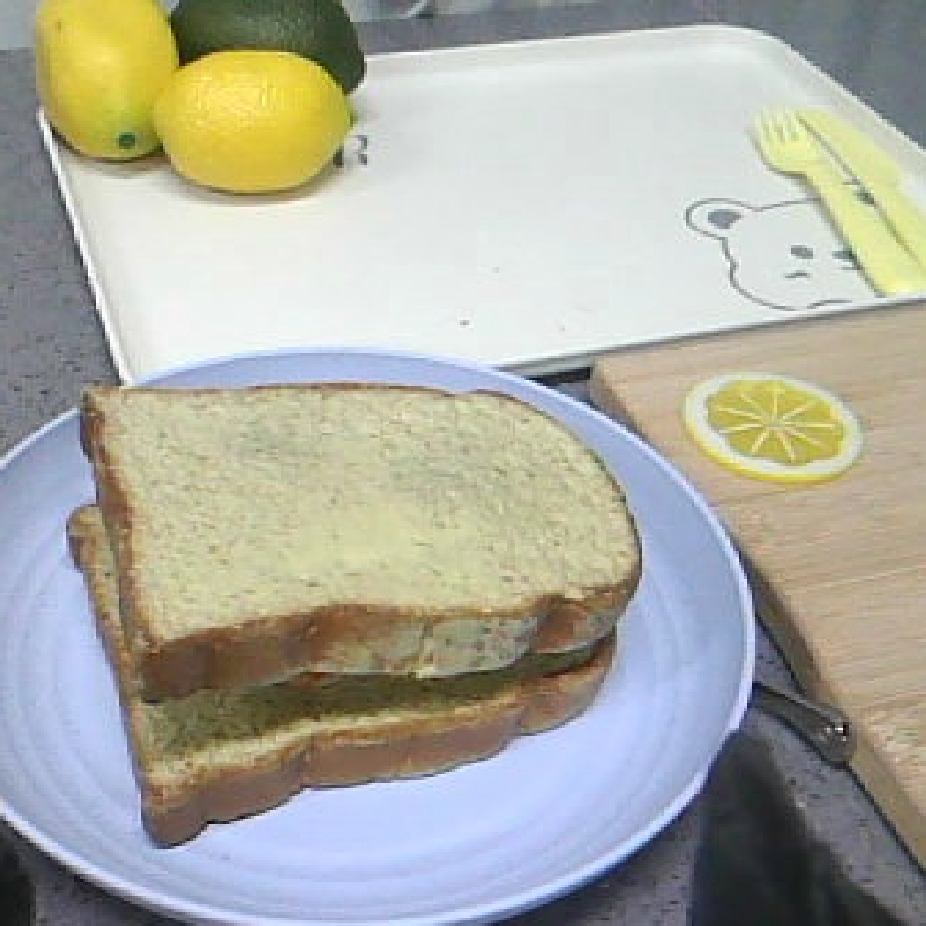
width of the bread at (343, 530)?
1: 140 millimetres 2: 98 millimetres
1
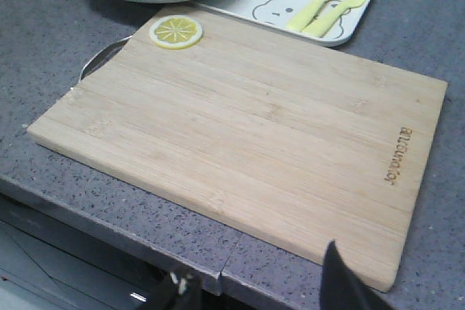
width of the cutting board?
1: 99 millimetres 2: 55 millimetres 3: 321 millimetres 4: 179 millimetres
3
